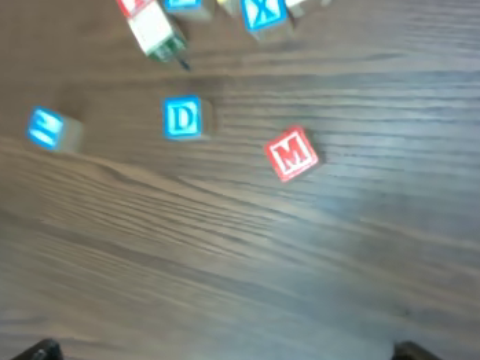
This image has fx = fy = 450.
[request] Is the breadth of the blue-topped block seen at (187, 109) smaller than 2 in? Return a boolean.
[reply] True
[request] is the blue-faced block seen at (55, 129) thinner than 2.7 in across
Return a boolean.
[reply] True
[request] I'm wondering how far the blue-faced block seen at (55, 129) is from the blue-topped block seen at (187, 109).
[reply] 4.9 in.
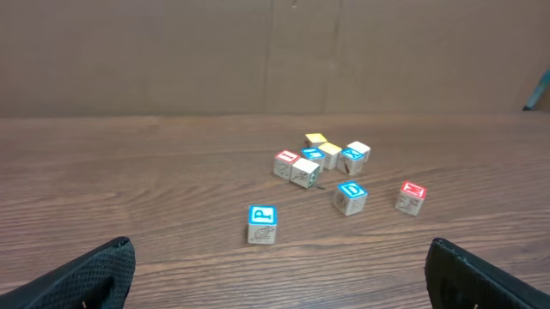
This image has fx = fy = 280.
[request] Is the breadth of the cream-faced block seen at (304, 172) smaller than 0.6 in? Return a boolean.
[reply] False
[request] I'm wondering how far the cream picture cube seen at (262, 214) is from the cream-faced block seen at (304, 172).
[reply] 4.3 in.
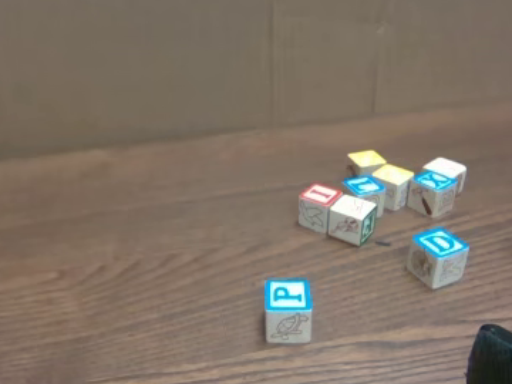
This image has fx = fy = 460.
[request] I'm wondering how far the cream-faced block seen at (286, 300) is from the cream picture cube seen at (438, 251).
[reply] 4.9 in.
